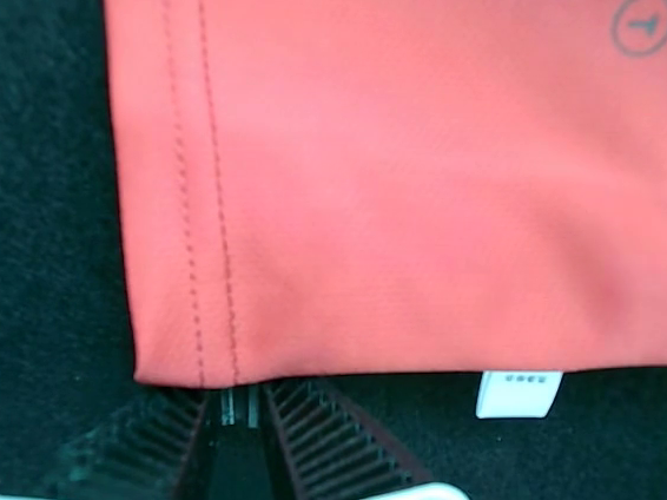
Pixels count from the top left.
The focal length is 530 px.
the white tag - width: 1.7 cm
